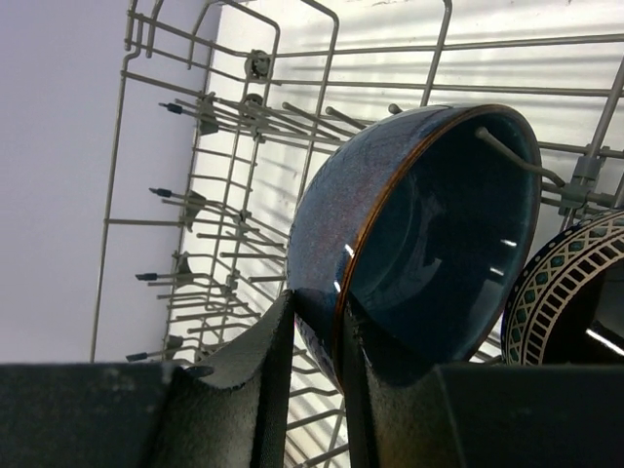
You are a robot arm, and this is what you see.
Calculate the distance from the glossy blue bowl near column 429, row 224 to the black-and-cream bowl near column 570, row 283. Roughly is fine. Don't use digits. Eight centimetres.
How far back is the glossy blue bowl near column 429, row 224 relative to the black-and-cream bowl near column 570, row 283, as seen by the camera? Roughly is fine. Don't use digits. Seven centimetres.
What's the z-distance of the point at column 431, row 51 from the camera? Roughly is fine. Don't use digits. Twenty-eight centimetres.
